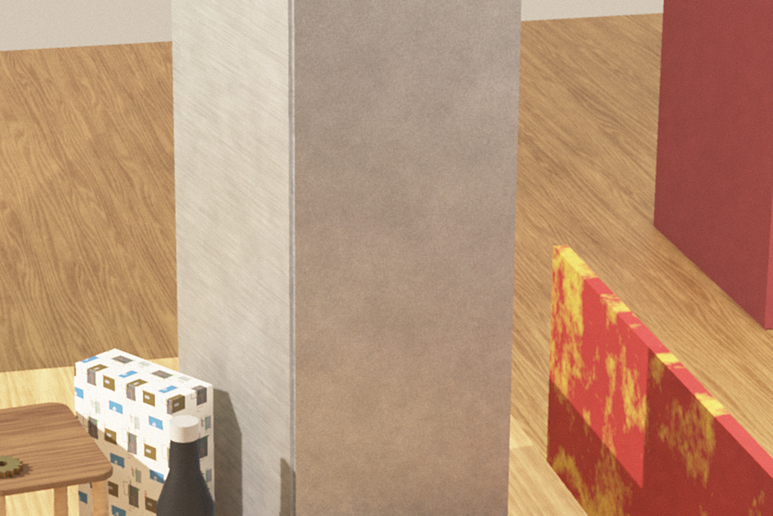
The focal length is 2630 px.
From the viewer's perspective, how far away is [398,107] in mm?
2587

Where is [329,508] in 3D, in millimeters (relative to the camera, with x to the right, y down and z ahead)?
(-58, 257, 2698)

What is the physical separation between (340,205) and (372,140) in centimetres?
7.2

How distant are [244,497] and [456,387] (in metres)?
0.269

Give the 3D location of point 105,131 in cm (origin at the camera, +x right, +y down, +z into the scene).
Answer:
(-70.1, -31.6, 653.7)

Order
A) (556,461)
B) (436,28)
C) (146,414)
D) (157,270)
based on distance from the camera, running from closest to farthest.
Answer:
(436,28) → (146,414) → (556,461) → (157,270)

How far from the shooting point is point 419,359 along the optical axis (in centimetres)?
268.9

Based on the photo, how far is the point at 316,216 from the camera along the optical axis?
258.5cm

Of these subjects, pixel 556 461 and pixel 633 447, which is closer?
pixel 633 447

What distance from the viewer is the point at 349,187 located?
2591mm

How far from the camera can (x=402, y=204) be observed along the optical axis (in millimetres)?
2623

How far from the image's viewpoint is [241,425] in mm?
2781

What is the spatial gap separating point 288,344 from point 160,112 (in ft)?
13.518

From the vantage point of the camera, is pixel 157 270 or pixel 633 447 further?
pixel 157 270

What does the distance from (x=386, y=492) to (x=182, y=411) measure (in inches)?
9.28

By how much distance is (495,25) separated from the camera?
2.605 meters

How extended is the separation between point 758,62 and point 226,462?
2.602 metres

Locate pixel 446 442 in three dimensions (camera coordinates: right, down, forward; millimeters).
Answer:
(62, 192, 2735)

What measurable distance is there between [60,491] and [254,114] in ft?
1.728

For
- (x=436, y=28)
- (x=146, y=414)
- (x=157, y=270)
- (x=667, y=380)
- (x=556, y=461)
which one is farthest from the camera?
(x=157, y=270)

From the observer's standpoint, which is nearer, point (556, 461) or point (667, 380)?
point (667, 380)

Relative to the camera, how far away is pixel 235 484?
2824 mm

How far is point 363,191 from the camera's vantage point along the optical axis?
2.599 m
